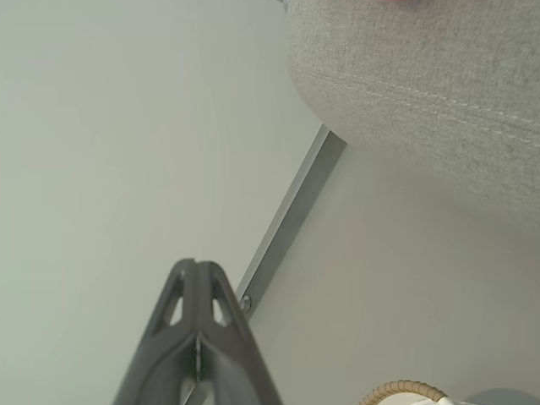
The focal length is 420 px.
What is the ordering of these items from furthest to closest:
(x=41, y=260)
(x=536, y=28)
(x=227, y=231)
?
(x=227, y=231), (x=41, y=260), (x=536, y=28)

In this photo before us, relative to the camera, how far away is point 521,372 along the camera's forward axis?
487mm

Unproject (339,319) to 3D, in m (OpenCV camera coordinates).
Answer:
(0.120, 0.203, 0.739)

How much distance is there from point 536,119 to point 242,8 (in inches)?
22.17

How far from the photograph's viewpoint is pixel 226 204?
79.6cm

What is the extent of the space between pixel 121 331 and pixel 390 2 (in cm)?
77.1

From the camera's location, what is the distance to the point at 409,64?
259mm

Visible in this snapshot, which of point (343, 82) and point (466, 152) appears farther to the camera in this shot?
point (343, 82)

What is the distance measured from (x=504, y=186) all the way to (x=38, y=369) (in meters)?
0.895

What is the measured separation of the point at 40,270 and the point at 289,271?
0.509 meters

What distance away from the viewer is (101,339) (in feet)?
2.660

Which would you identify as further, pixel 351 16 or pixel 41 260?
pixel 41 260

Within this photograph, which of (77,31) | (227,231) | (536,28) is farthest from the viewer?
(227,231)

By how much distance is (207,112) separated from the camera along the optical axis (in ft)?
2.341

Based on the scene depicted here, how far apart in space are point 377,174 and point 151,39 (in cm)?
43.3

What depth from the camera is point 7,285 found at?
27.11 inches

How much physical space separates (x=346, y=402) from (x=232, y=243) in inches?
14.09

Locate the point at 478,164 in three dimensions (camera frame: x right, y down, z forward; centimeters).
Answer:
(10.3, -1.8, 23.7)

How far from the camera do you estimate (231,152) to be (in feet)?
2.484

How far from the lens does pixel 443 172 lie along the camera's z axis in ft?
0.909

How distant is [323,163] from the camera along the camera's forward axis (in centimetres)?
88.5

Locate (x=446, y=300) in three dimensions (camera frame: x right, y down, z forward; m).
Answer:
(0.233, 0.133, 0.594)

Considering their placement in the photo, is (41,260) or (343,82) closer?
(343,82)
